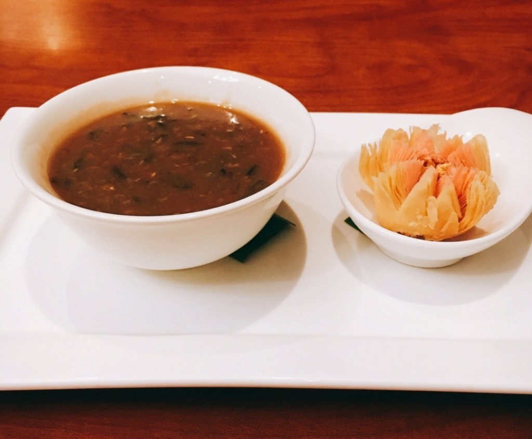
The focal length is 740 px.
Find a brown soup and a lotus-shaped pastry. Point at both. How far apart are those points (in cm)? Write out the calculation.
Brown soup: at (166, 159), depth ≈ 28.7 cm
Lotus-shaped pastry: at (428, 182), depth ≈ 27.4 cm
Gap in the image plane ≈ 9.9 cm
Depth gap = 28.7 − 27.4 = 1.3 cm
Total distance = √(gap in the image plane² + depth gap²) = √(9.9² + 1.3²) = 10.0 cm
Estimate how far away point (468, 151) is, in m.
0.29
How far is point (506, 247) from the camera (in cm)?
29.9
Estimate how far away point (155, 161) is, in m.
0.29
